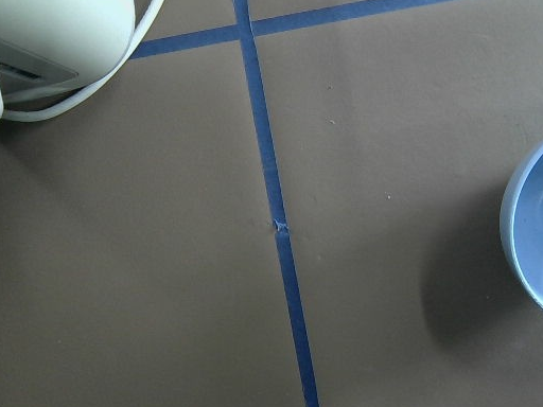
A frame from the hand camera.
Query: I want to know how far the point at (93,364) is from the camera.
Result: About 0.348 metres.
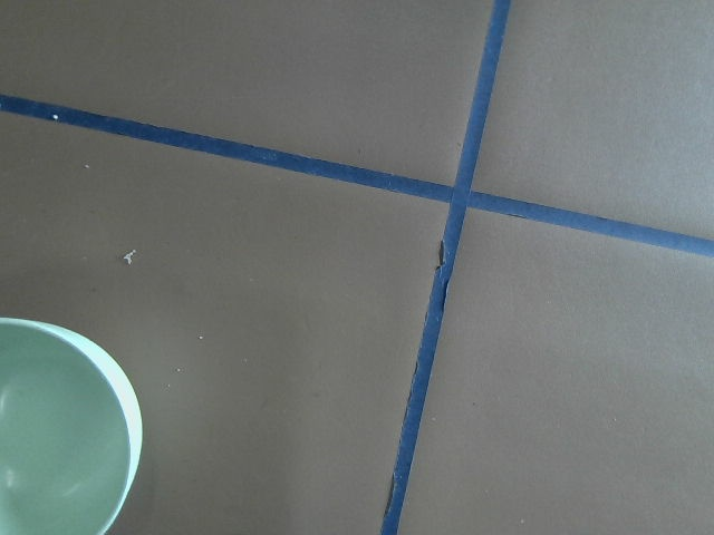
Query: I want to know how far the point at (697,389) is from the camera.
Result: About 0.321 metres.
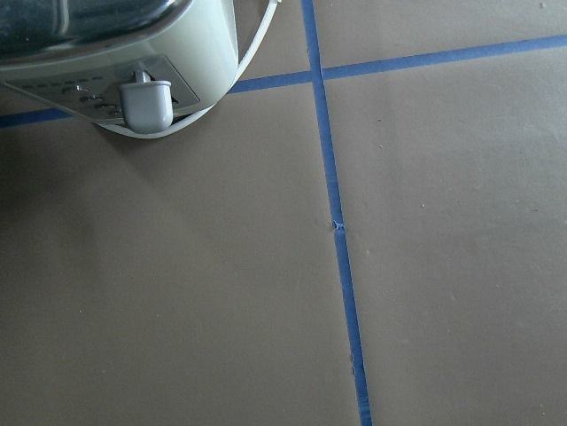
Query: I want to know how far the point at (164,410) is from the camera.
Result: About 0.363 metres.
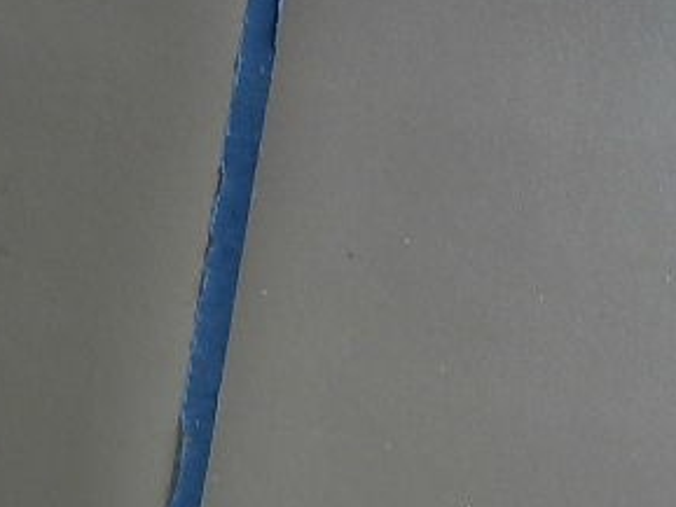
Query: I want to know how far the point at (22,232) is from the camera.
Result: About 0.298 metres.
